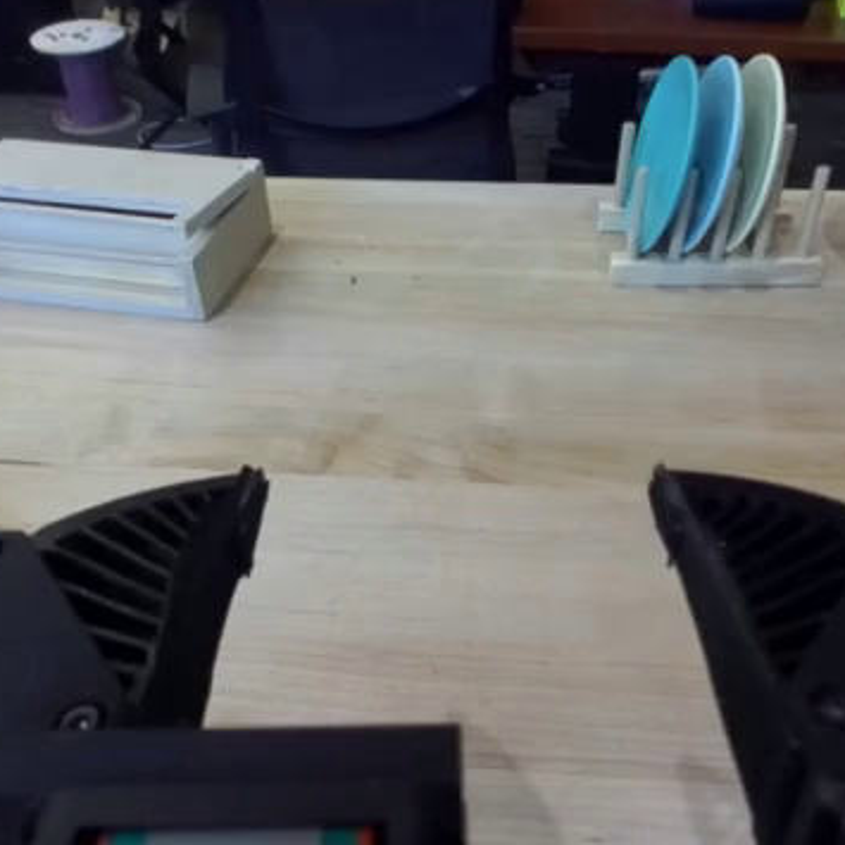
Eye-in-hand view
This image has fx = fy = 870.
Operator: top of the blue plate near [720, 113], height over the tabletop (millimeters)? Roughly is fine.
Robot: Roughly 116 millimeters
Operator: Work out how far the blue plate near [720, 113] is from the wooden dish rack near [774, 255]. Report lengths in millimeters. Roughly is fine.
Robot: Roughly 99 millimeters
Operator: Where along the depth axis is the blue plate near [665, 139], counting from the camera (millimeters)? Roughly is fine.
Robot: Roughly 503 millimeters
